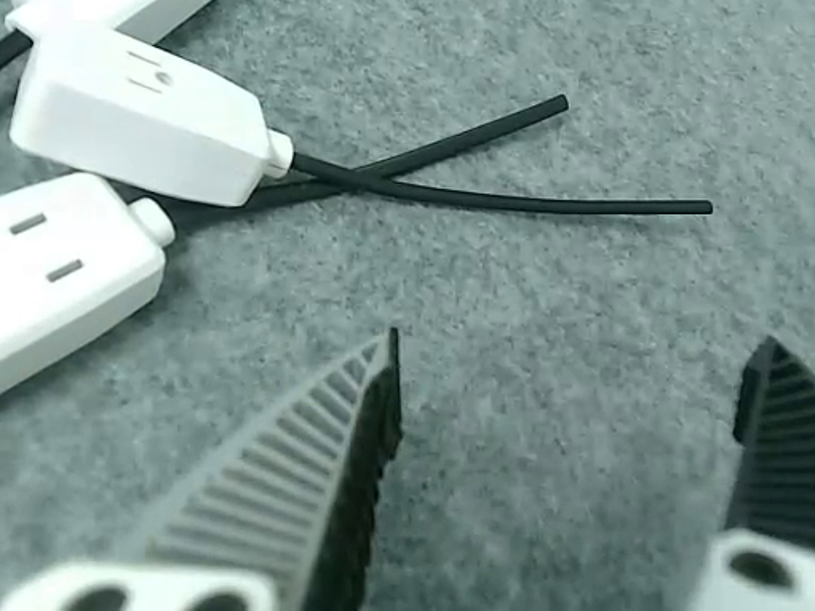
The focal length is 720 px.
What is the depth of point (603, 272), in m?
0.19
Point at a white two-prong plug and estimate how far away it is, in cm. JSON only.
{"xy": [64, 259], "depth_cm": 12.0}
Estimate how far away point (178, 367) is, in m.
0.14
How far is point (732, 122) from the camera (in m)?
0.23
